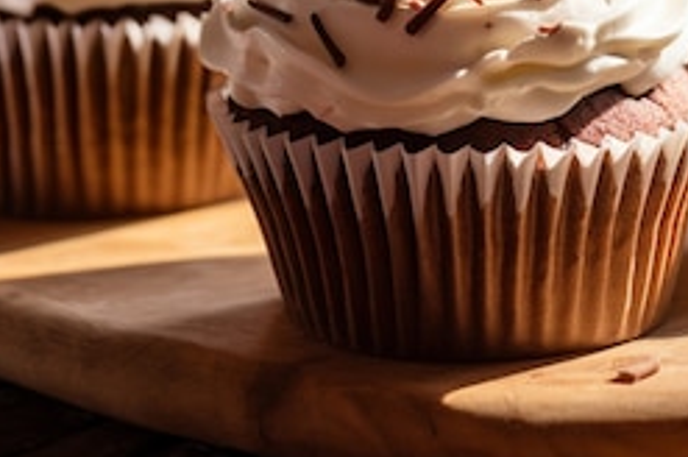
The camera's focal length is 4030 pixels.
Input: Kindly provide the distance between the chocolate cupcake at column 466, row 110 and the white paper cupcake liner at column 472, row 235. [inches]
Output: 0.7 in
